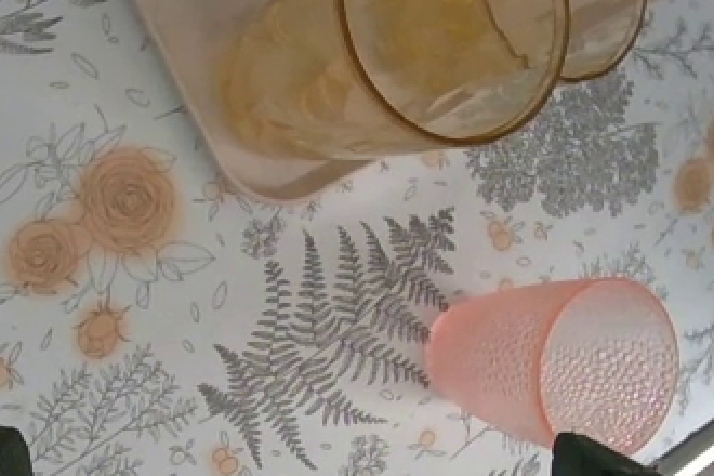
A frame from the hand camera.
Q1. In terms of width, is the tall orange tumbler seen at (550, 360) smaller than 13 cm?
A1. Yes.

Q2. Should the tall orange tumbler seen at (550, 360) go left or right if it is to be horizontally centred in this photo?
A2. Left.

